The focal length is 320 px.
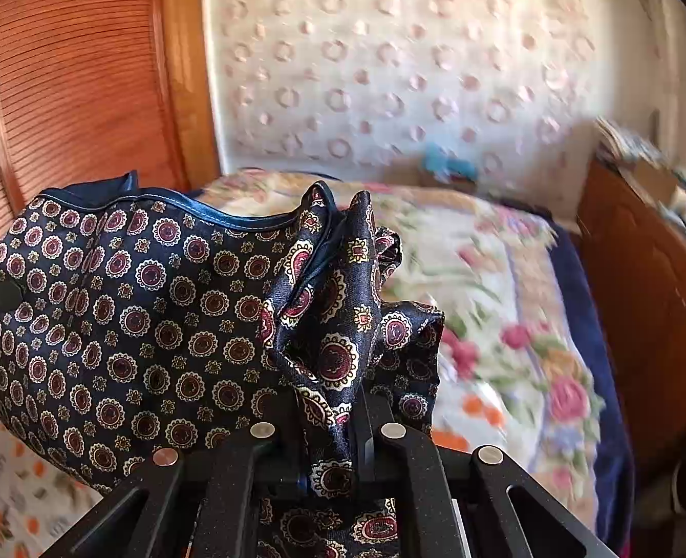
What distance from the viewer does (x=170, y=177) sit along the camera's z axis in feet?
3.786

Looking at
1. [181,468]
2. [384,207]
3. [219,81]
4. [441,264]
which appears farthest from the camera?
[219,81]

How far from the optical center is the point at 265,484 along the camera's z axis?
0.062 metres

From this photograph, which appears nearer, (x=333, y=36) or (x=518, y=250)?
(x=518, y=250)

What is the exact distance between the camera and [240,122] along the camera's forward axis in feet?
5.963

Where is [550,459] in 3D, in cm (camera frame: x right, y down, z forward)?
(36.7, 30.6, 39.8)

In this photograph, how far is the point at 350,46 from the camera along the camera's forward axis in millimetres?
1403

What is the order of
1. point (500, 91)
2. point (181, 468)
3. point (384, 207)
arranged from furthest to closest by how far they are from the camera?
point (500, 91) > point (384, 207) > point (181, 468)

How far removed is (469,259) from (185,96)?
71.85 inches

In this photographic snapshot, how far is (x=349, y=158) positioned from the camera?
5.990 feet

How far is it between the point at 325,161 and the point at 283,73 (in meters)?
0.621

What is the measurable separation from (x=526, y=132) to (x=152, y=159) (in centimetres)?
182.1

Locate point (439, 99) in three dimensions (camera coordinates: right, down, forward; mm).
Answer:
(534, -976, 1475)

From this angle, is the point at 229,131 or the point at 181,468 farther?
the point at 229,131

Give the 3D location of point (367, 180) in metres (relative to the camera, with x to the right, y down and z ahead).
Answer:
(0.156, -0.602, 1.884)

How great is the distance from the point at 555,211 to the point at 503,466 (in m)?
2.029

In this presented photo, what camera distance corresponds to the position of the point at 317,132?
1773 mm

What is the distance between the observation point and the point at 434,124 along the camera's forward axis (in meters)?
1.572

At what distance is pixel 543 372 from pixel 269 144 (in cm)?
191.7

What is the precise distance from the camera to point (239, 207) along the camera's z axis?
108.2cm

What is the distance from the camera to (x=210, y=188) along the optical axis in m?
1.202

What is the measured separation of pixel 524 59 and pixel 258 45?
1.500 meters

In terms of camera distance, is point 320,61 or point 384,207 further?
point 320,61
